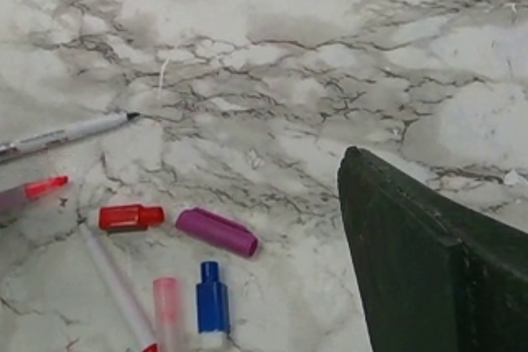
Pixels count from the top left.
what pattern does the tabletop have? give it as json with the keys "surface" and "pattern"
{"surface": "tabletop", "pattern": "marble with grey veins"}

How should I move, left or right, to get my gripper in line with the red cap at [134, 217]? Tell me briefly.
Left, as far as I can tell.

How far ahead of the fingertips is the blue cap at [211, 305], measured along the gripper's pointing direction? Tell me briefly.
1.4 in or so.

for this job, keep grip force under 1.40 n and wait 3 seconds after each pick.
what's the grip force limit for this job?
the grip force has to stay under 1.40 n.

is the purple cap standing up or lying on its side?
it's lying on its side.

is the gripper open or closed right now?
you can't tell, since only one dark green part of it is in view at the right.

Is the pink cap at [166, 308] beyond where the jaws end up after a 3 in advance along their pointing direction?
nope

